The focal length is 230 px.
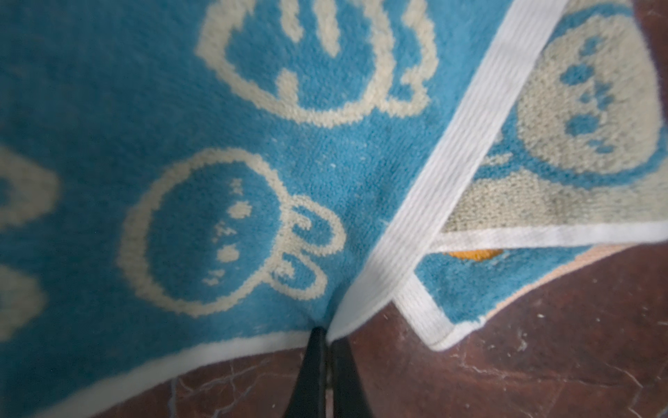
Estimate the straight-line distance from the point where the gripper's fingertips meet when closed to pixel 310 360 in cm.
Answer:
2.1

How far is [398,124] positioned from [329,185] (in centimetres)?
2.9

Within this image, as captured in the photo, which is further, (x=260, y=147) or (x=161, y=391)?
(x=161, y=391)

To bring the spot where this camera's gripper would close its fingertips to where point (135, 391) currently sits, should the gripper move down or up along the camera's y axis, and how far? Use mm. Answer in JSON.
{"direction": "down", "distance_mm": 20}

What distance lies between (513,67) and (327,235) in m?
0.078

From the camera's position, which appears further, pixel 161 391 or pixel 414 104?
pixel 161 391

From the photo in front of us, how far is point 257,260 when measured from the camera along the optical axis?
0.088 metres

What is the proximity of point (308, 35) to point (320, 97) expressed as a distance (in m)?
0.015

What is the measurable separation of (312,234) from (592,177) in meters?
0.090

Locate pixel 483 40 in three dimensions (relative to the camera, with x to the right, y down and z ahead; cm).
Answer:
(4.6, -4.7, 7.1)

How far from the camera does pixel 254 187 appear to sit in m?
0.080

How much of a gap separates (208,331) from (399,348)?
3.05 inches

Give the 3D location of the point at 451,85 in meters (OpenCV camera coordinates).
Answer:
(0.037, -0.036, 0.073)

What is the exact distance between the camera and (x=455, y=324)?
0.303 feet

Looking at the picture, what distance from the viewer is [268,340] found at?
0.308 feet

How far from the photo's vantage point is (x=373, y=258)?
0.282 ft

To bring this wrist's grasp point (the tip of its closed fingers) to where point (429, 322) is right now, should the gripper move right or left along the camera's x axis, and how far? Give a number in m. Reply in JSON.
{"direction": "right", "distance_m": 0.040}

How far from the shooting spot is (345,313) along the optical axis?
8.9 cm

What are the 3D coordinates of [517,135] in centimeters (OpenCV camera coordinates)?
(6.2, -2.3, 7.9)

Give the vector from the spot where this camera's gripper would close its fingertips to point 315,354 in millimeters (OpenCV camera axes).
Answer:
(-5, -6, -17)

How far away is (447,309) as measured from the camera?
0.093 metres

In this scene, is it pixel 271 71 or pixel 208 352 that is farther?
pixel 208 352

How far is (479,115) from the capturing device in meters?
0.076

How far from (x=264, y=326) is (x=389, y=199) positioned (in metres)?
0.067

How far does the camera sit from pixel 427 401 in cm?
10.0
